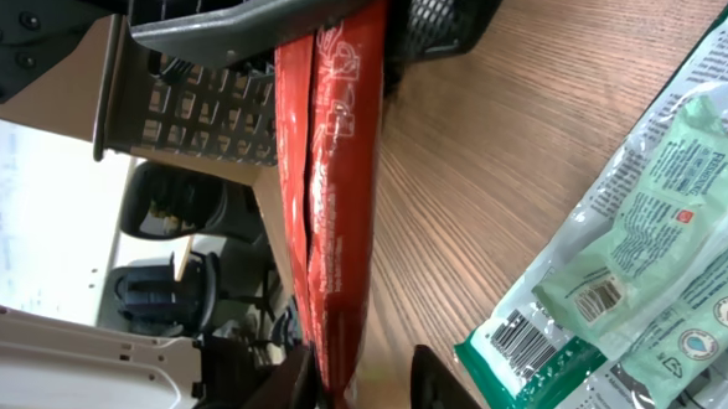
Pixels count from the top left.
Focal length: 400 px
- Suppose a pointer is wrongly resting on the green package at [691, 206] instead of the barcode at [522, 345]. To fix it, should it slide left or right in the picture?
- left
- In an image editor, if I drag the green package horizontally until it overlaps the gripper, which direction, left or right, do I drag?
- left
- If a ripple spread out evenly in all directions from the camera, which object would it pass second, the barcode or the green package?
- the barcode
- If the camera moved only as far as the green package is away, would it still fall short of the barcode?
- yes
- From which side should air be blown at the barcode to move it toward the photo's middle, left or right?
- right
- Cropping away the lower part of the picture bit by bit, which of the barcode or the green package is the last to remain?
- the green package
